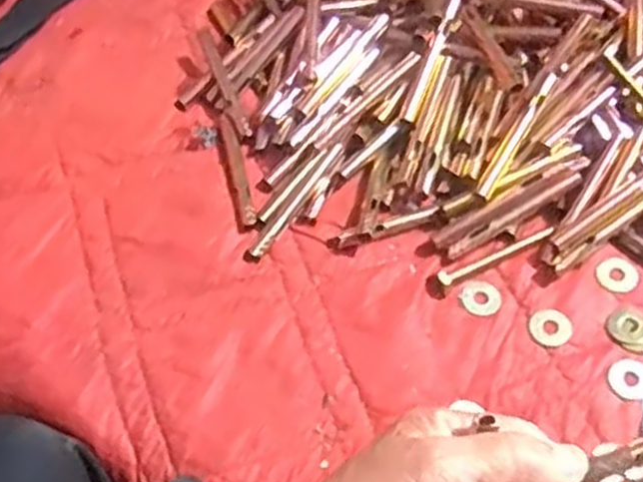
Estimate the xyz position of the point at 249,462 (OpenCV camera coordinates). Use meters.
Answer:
(-0.037, 0.113, 0.402)

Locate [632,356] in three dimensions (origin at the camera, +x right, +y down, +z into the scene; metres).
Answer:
(0.165, 0.061, 0.433)

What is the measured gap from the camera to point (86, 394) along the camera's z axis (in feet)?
1.365

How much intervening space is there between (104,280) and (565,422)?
0.871 feet

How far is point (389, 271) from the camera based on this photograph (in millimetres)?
463

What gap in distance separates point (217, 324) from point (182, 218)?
0.249 ft

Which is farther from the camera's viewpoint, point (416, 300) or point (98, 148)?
point (98, 148)

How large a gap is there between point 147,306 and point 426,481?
0.217 meters

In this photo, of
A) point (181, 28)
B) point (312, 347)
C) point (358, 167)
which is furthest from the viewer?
point (181, 28)

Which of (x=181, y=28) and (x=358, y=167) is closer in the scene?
(x=358, y=167)

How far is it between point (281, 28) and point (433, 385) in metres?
0.262

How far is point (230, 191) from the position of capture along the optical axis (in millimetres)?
486

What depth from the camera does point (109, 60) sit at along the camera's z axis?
0.548m

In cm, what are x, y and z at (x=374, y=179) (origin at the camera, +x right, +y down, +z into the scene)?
(3.3, -3.8, 48.9)

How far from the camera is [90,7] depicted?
0.575 metres

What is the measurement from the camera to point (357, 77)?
50.6 cm

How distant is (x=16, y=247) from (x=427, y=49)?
0.282 metres

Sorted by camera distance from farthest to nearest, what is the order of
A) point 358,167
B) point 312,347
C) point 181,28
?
point 181,28 → point 358,167 → point 312,347

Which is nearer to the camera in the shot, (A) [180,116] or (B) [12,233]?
(B) [12,233]

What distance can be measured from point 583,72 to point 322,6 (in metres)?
0.171

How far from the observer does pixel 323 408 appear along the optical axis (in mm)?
418

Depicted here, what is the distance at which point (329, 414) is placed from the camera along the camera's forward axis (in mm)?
417

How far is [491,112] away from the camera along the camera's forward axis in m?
0.495
